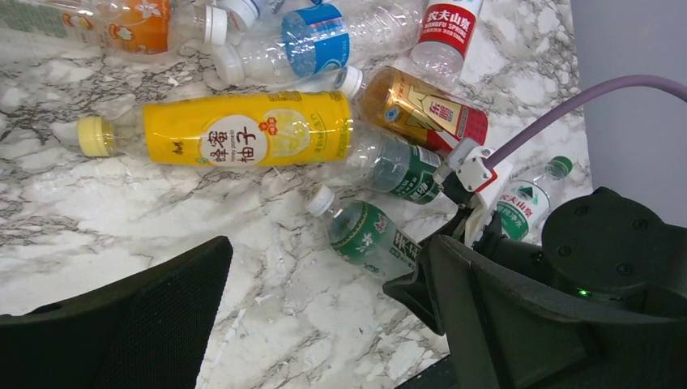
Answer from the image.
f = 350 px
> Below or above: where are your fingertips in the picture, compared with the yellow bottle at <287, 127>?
below
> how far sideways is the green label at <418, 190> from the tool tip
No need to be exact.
right by 3 inches
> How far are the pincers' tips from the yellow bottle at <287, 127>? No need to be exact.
7 inches
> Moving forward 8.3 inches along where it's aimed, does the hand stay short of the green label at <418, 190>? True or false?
false
